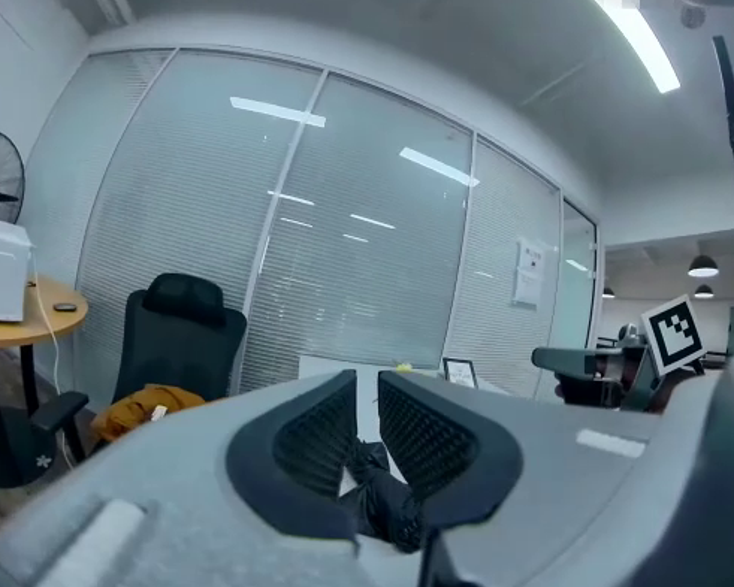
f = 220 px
> Find the distance between the surface at (550,147) and the camera. [meters] Leave out the unit.
1.609
> Is the surface at (304,190) or the surface at (446,274) the nearer one?
surface at (304,190)
> What's the depth to the surface at (319,114)? [meters] Leave out the unit.
1.031
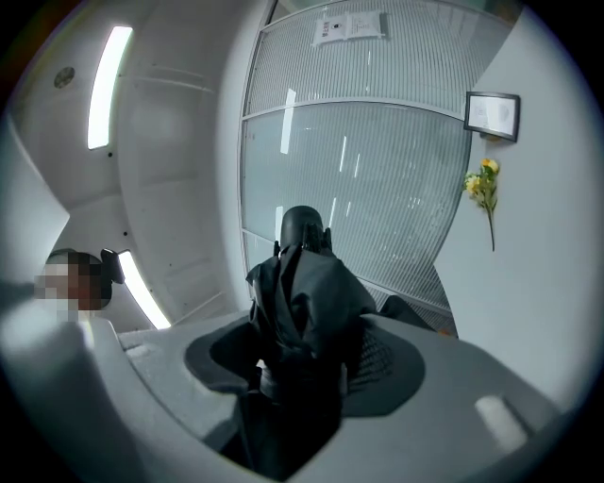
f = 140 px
> Find the distance between the surface at (222,277) and the camera. [meters] Leave out the unit.
2.408
> Is the surface at (265,253) or the surface at (209,221) the nearer one?
surface at (265,253)
> What's the depth to the surface at (268,250)? [meters] Leave out the unit.
1.395
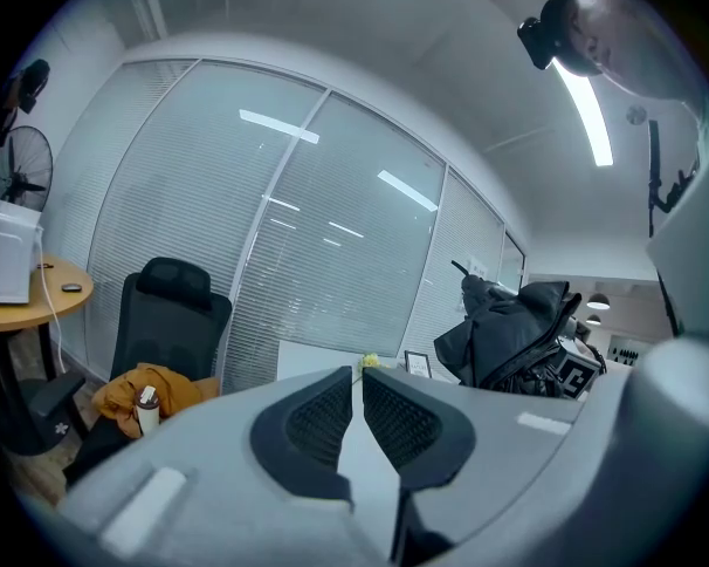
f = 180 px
> Find the distance between the surface at (222,272) and the camera. [meters] Leave out the unit.
0.783
> Is the surface at (393,333) or the surface at (507,245) the nearer one?
surface at (393,333)
> What's the depth to the surface at (260,211)? [meters] Leave out the unit.
0.820
